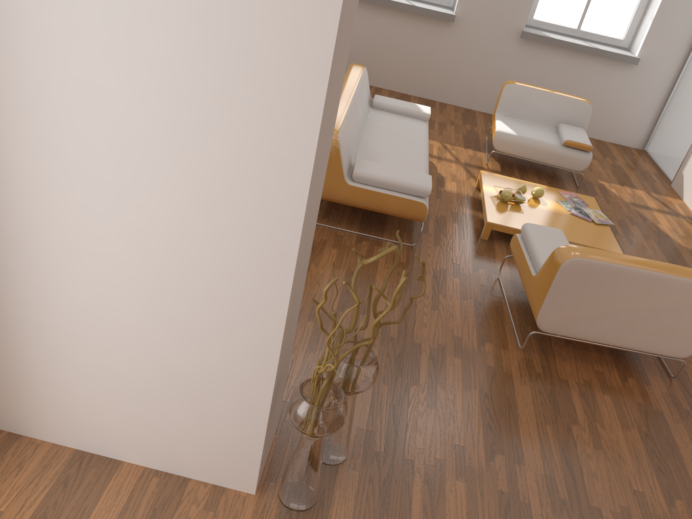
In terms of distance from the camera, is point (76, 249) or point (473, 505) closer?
point (76, 249)

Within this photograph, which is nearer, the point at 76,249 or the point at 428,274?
the point at 76,249

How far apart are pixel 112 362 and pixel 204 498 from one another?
2.03 feet

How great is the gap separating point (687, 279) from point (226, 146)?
8.25 feet

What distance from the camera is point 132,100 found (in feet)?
5.01

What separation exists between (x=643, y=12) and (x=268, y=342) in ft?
22.6

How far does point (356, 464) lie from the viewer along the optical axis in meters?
2.45

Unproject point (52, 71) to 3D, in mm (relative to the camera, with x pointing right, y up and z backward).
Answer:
(-745, 476, -1522)

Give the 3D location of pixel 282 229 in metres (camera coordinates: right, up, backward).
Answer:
(-0.17, 0.08, -1.65)

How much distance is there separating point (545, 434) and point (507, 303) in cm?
104

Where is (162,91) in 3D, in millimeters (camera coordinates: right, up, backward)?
(-461, 422, -1505)

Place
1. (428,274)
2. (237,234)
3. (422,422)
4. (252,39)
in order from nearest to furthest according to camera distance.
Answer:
(252,39), (237,234), (422,422), (428,274)

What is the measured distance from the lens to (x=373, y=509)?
7.50 ft

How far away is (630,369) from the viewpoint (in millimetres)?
3379

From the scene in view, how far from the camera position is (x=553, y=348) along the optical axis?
11.2ft

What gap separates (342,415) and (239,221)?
75 centimetres

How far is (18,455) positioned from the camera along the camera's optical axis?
2.19 m

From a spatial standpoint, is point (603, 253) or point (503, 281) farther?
point (503, 281)

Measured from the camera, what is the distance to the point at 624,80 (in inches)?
271

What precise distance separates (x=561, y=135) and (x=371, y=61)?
103 inches

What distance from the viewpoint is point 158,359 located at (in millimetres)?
1966

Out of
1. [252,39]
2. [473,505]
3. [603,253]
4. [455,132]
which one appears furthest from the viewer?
[455,132]

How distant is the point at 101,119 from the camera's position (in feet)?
5.14
